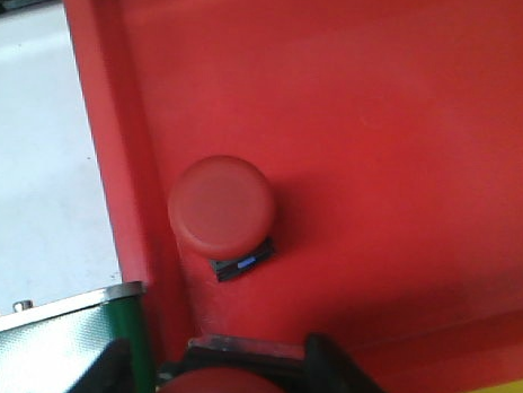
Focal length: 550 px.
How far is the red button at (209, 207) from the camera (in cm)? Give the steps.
Physical size ≈ 3.7 cm
Edges: (169, 207), (274, 207)
Apparent size = 274 - 169 = 105 px
Depth = focal length * physical size / apparent size = 550 * 3.7 / 105 = 19.4 cm
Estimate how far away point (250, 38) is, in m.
0.291
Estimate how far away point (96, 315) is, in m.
0.201
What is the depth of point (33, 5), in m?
0.305
